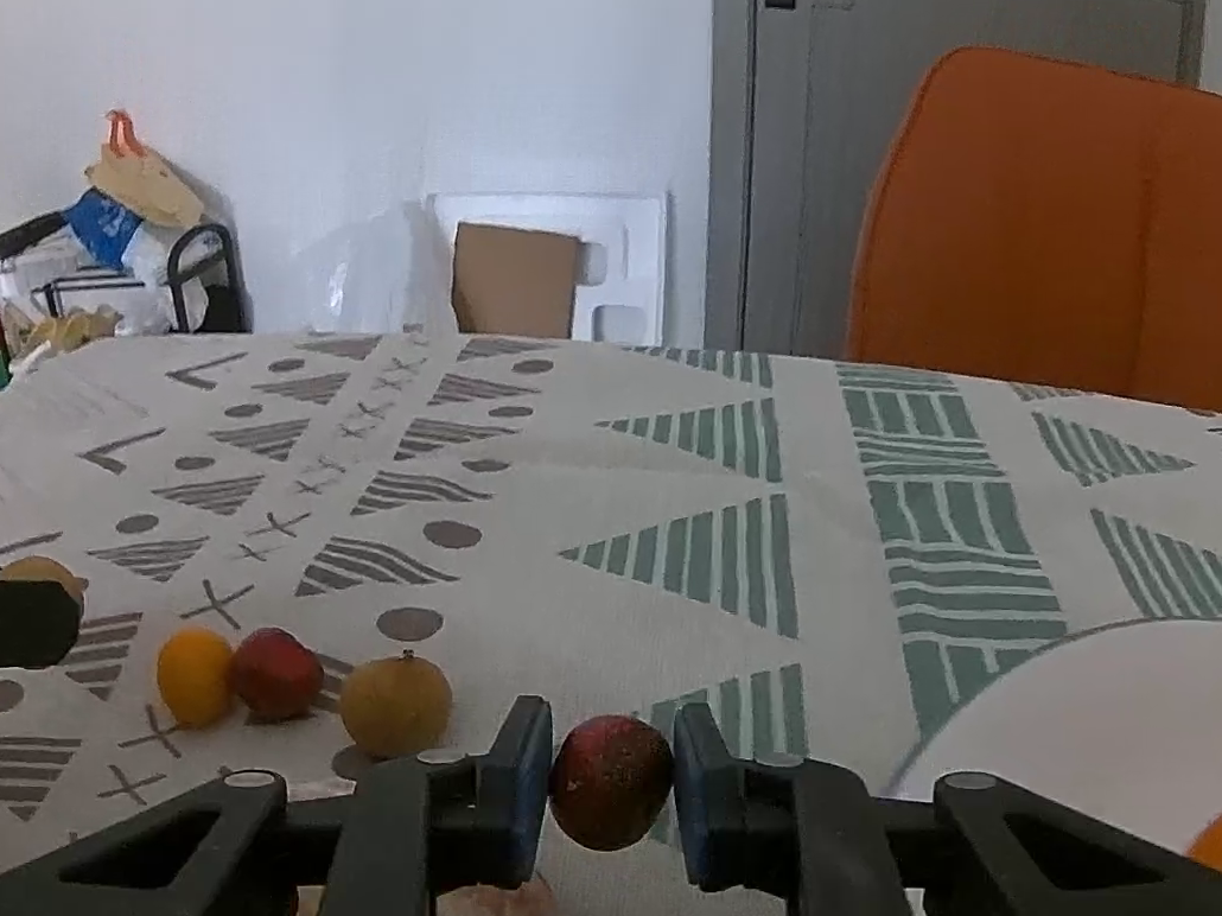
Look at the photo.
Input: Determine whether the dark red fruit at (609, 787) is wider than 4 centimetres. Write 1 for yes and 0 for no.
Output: 0
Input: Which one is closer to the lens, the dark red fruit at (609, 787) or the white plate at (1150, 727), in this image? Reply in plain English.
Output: Comparing the dark red fruit at (609, 787) with the white plate at (1150, 727), the nearer to the camera is the dark red fruit.
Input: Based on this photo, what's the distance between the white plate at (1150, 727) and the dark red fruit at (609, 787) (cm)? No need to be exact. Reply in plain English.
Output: The vector from the white plate at (1150, 727) to the dark red fruit at (609, 787) has a length of 14 centimetres.
